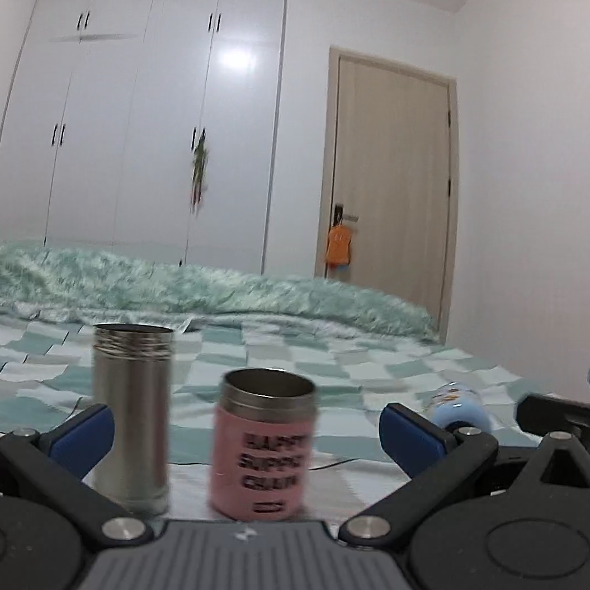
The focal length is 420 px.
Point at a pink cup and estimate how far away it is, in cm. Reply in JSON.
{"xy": [266, 411], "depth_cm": 29.1}
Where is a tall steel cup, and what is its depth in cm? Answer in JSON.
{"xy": [132, 355], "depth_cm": 28.7}
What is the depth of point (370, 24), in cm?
232.0
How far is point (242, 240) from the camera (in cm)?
236.6
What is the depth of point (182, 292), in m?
1.208
